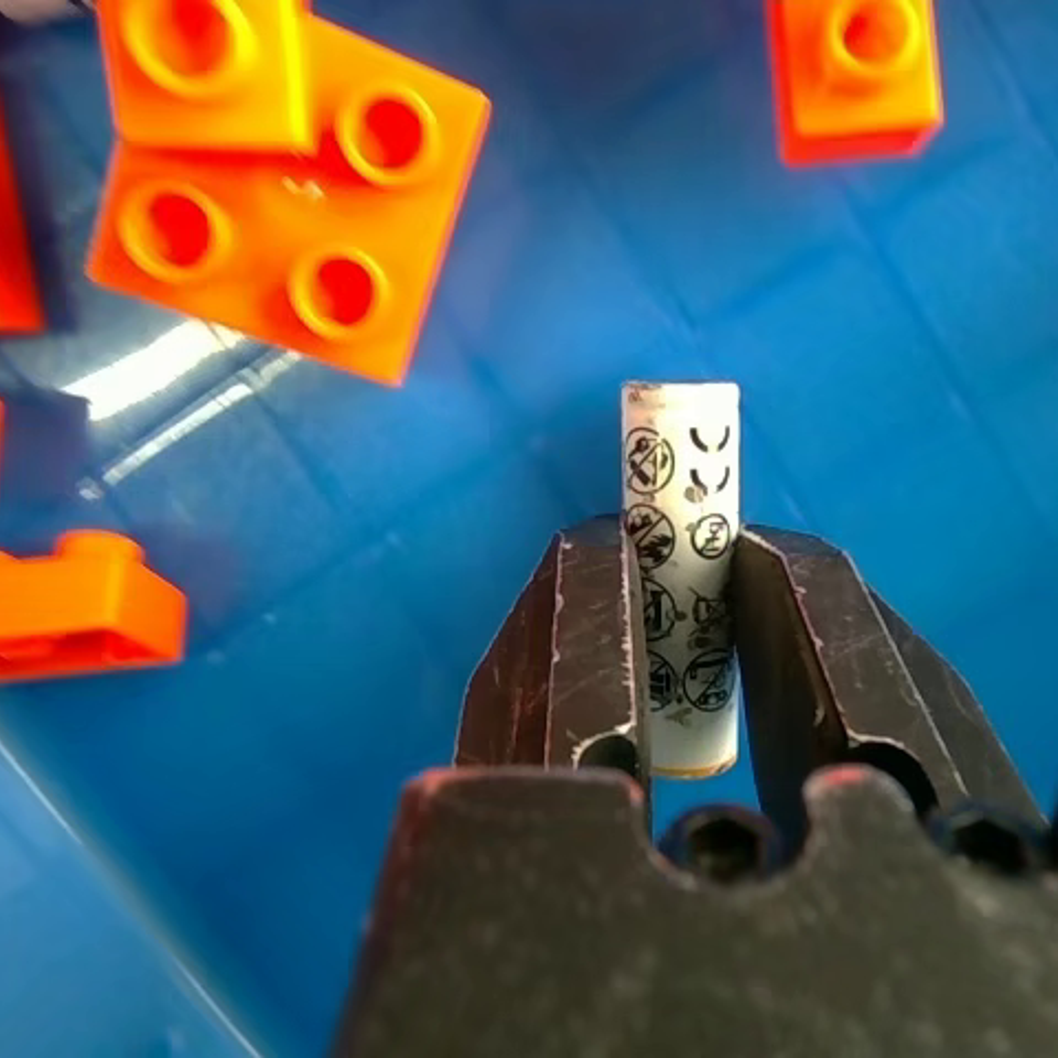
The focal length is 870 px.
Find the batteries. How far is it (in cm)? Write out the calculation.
Position in the image: (682, 497)
Edges: (682, 384), (682, 779)
Size in pixels = 779 - 384 = 395 px
Real size ≈ 4.9 cm
Distance = focal length × real size / size in pixels = 870 × 4.9 / 395 = 10.8 cm
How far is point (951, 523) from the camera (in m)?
0.121
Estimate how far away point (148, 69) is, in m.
0.077
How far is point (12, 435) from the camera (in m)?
0.110
